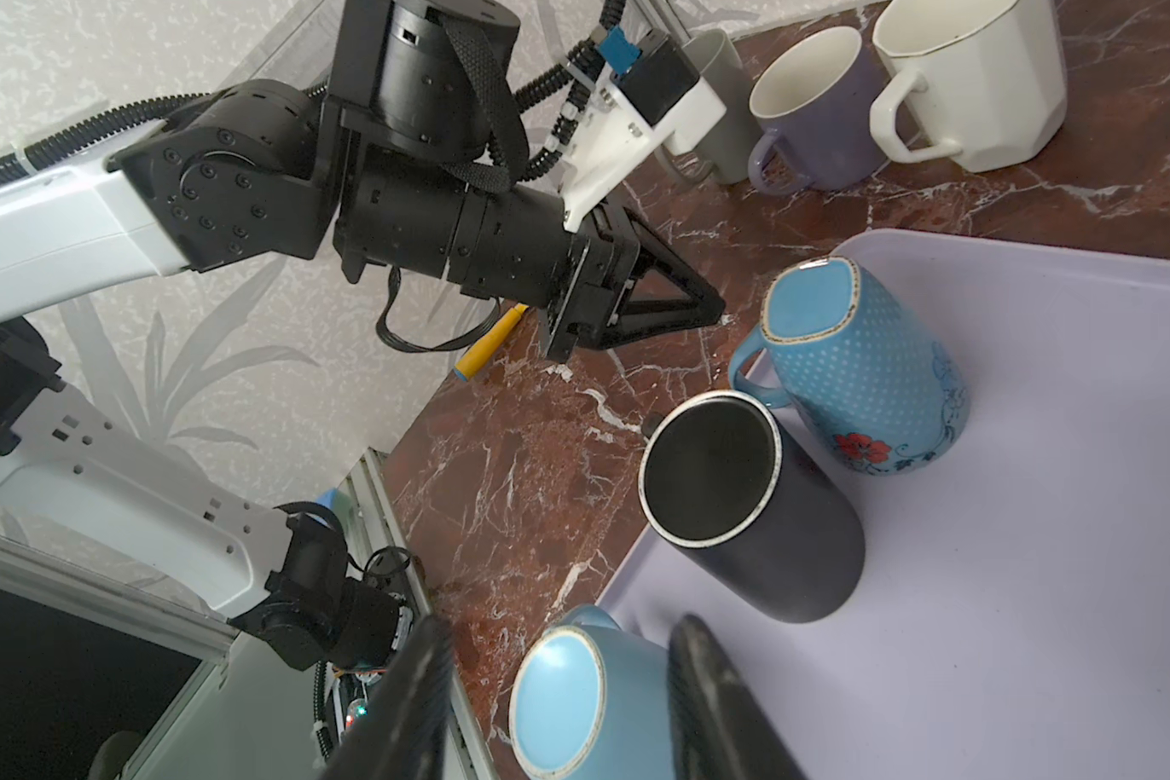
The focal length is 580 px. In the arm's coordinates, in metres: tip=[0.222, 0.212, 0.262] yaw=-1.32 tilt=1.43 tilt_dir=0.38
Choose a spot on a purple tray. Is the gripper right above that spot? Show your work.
Purple tray: at (1109, 634)
Spot straight below the gripper: below the picture
Error right in the picture ~ 0.081 m
Error up in the picture ~ 0.063 m
Picture right, in the arm's axes = (cos(yaw), sin(yaw)) = (cos(-1.32), sin(-1.32)) = (0.248, -0.969)
Picture up, in the arm's axes = (-sin(yaw), cos(yaw)) = (0.969, 0.248)
Move = error right * picture right + error up * picture up = 0.081 * (0.248, -0.969) + 0.063 * (0.969, 0.248) = (0.081, -0.063) m
Target = tip + move = (0.222, 0.212) + (0.081, -0.063) = (0.303, 0.149) m
Distance to move = sqrt(0.081**2 + (-0.063)**2) = 0.103 m
Lined up (within 0.02 m)? 0.103 >= 0.02, so no
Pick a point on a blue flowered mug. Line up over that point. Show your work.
Blue flowered mug: at (871, 378)
Spot straight below the gripper: below the picture
Error right in the picture ~ 0.056 m
Error up in the picture ~ 0.164 m
Picture right, in the arm's axes = (cos(yaw), sin(yaw)) = (cos(-1.32), sin(-1.32)) = (0.248, -0.969)
Picture up, in the arm's axes = (-sin(yaw), cos(yaw)) = (0.969, 0.248)
Move = error right * picture right + error up * picture up = 0.056 * (0.248, -0.969) + 0.164 * (0.969, 0.248) = (0.173, -0.014) m
Target = tip + move = (0.222, 0.212) + (0.173, -0.014) = (0.395, 0.198) m
Distance to move = sqrt(0.173**2 + (-0.014)**2) = 0.174 m
Lined up before the move (within 0.02 m)? 0.174 >= 0.02, so no
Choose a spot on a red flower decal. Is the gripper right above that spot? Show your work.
Red flower decal: at (859, 446)
Spot straight below the gripper: below the picture
Error right in the picture ~ 0.033 m
Error up in the picture ~ 0.164 m
Picture right, in the arm's axes = (cos(yaw), sin(yaw)) = (cos(-1.32), sin(-1.32)) = (0.248, -0.969)
Picture up, in the arm's axes = (-sin(yaw), cos(yaw)) = (0.969, 0.248)
Move = error right * picture right + error up * picture up = 0.033 * (0.248, -0.969) + 0.164 * (0.969, 0.248) = (0.167, 0.009) m
Target = tip + move = (0.222, 0.212) + (0.167, 0.009) = (0.389, 0.221) m
Distance to move = sqrt(0.167**2 + 0.009**2) = 0.167 m
Lined up (within 0.02 m)? 0.167 >= 0.02, so no
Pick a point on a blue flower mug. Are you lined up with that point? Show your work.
Blue flower mug: at (592, 748)
Spot straight below the gripper: below the picture
Error right in the picture ~ -0.104 m
Error up in the picture ~ 0.042 m
Picture right, in the arm's axes = (cos(yaw), sin(yaw)) = (cos(-1.32), sin(-1.32)) = (0.248, -0.969)
Picture up, in the arm's axes = (-sin(yaw), cos(yaw)) = (0.969, 0.248)
Move = error right * picture right + error up * picture up = -0.104 * (0.248, -0.969) + 0.042 * (0.969, 0.248) = (0.015, 0.111) m
Target = tip + move = (0.222, 0.212) + (0.015, 0.111) = (0.237, 0.323) m
Distance to move = sqrt(0.015**2 + 0.111**2) = 0.112 m
Lined up (within 0.02 m)? 0.112 >= 0.02, so no
